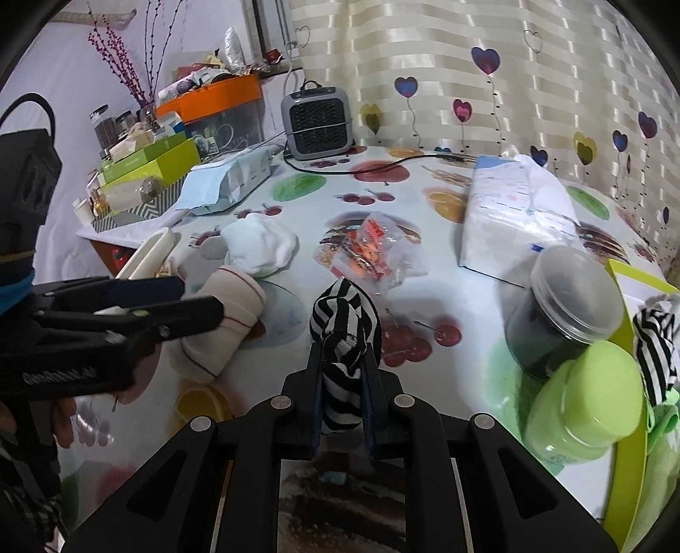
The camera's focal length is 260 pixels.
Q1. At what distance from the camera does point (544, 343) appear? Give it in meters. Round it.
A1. In camera coordinates, point (544, 343) has a depth of 0.11 meters.

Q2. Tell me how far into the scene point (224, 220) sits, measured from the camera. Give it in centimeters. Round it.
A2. Point (224, 220) lies at roughly 32 centimeters from the camera.

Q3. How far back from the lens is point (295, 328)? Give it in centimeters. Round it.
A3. Point (295, 328) has a depth from the camera of 18 centimeters.

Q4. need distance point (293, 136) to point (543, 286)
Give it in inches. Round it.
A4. The Euclidean distance from point (293, 136) to point (543, 286) measures 17 inches.

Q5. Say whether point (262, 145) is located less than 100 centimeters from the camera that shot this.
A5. Yes.

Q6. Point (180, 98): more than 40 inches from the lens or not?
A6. No.

